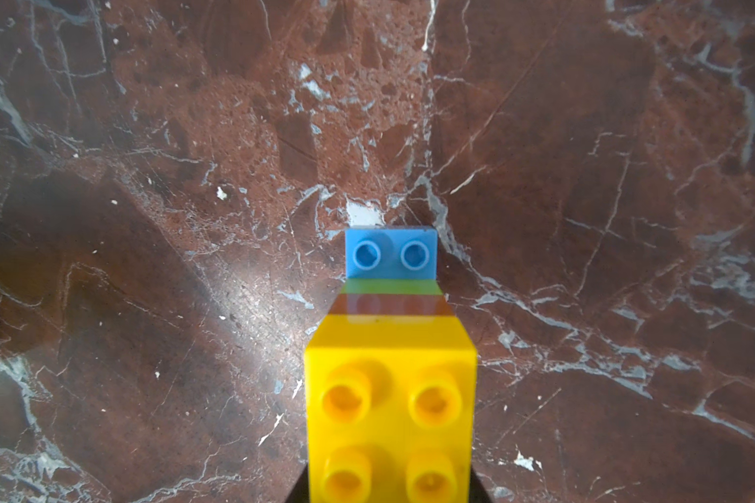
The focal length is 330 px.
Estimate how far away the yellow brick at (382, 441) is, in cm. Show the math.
Actual size ≈ 3.1 cm
Edges: (308, 441), (471, 441)
Size in the image = 471 − 308 = 163 px
Depth = focal length × actual size / size in the image = 330 × 3.1 / 163 = 6.3 cm
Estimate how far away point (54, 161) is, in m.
0.186
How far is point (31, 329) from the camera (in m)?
0.208
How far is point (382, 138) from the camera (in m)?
0.164
